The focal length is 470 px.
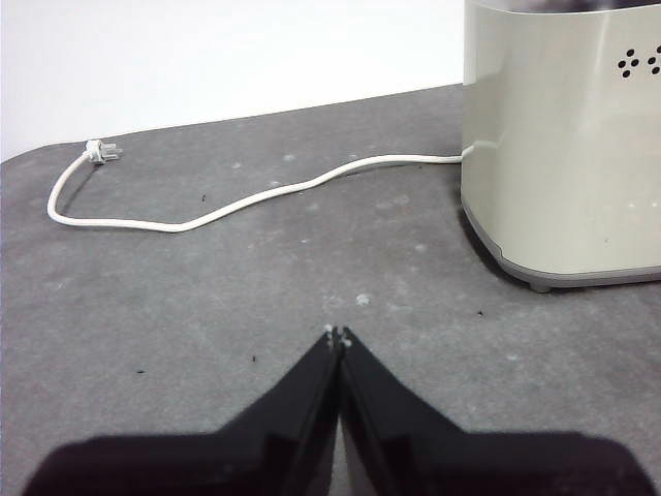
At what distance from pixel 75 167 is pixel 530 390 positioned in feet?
2.011

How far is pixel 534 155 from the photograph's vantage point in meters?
0.258

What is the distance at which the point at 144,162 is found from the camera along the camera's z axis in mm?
635

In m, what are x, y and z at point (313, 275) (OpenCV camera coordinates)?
(-0.020, 0.021, 0.369)

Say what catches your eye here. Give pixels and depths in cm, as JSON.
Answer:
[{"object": "loose plug", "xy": [101, 152], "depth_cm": 65.4}]

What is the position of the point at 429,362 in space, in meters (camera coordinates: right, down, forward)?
(0.054, 0.068, 0.279)

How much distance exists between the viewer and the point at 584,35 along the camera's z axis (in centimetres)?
21.1

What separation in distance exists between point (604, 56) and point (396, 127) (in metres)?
0.411

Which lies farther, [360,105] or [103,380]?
[360,105]

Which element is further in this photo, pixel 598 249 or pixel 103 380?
pixel 103 380

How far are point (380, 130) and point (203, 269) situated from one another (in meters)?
0.325

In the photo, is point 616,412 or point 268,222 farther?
point 268,222

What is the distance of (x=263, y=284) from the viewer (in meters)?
0.367

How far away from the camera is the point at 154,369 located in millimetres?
307

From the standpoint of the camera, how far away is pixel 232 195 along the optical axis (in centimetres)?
51.1

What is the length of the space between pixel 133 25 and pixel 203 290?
49.8 cm

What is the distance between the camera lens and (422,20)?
2.311 ft

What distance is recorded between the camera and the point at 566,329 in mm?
285
